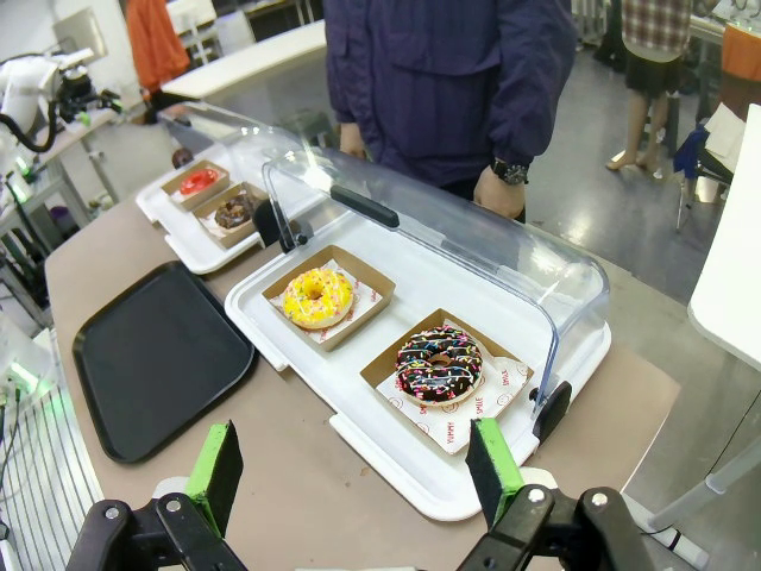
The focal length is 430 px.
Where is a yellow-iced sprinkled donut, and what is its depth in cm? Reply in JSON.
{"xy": [318, 297], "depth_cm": 56.6}
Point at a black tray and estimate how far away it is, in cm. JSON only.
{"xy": [159, 353], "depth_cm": 57.9}
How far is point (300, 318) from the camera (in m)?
0.54
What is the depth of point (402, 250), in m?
0.64
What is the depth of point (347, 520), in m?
0.38
